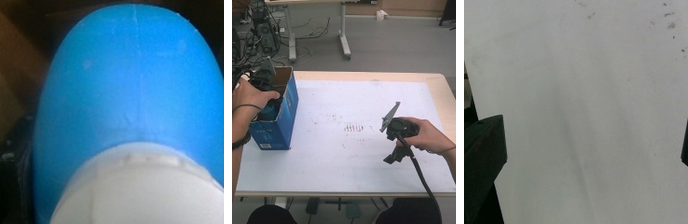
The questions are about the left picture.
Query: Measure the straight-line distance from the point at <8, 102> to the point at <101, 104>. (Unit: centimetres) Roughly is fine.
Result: 5 cm
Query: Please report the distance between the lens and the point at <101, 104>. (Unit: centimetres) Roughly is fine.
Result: 7 cm
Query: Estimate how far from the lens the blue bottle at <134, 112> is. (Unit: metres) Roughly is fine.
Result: 0.07 m
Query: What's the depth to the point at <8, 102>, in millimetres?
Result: 99 mm
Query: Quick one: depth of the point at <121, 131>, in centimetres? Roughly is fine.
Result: 7 cm
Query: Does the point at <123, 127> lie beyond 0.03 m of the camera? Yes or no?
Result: yes
